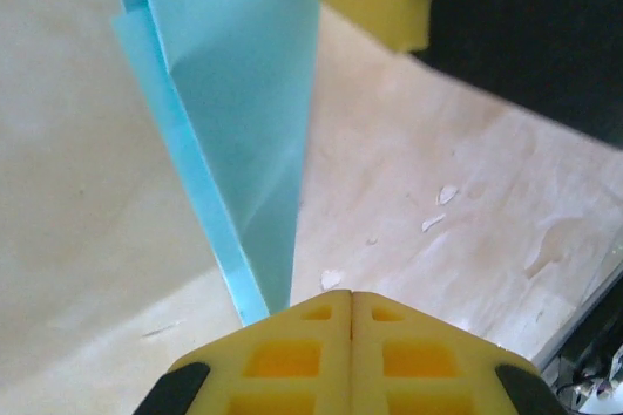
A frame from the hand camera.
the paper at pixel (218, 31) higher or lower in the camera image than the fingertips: Higher.
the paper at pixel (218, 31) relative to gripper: Left: 2.5 centimeters, up: 5.4 centimeters, forward: 1.7 centimeters.
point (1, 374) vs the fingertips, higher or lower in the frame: Lower.
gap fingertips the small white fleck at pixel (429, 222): 6.1 centimeters.
